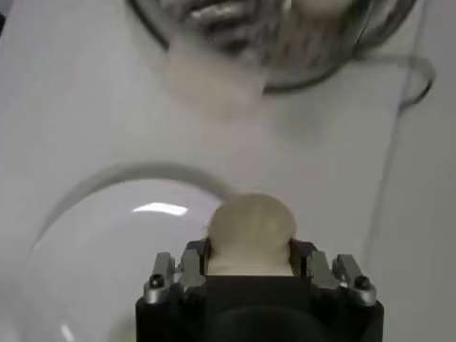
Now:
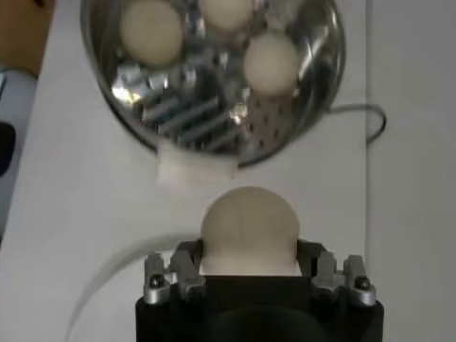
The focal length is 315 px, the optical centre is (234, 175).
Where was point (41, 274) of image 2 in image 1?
[9, 177]
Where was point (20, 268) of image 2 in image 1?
out of view
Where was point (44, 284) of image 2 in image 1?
[12, 189]
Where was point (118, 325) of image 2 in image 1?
[91, 249]
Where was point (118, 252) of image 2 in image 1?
[102, 170]
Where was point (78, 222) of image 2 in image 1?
[61, 126]
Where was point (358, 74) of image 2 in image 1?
[410, 24]
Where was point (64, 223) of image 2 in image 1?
[44, 124]
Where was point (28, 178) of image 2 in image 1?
[7, 62]
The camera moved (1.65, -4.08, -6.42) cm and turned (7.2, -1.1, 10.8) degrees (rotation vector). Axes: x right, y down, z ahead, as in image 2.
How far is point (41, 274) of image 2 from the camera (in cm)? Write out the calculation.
Same point in image 1: (9, 177)
Lens distortion: small
Without the rotation = (9, 177) rotated by (-7.2, 1.1, -10.8) degrees = (22, 258)
Shift in x = 22 − 41 = -19 px
Pixels from centre = 22 − 234 = -212 px
Depth = (focal length × move right − pixels from centre × move ahead) / shift = (315 × 1.65 − (-212) × (-6.42)) / (-19) = (519.75 − 1361.04) / (-19) = -841.29 / (-19) = 44.3 cm
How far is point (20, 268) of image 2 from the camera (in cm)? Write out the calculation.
Same point in image 1: out of view, so can't triangulate
Depth by eye ≈ 44.3 cm
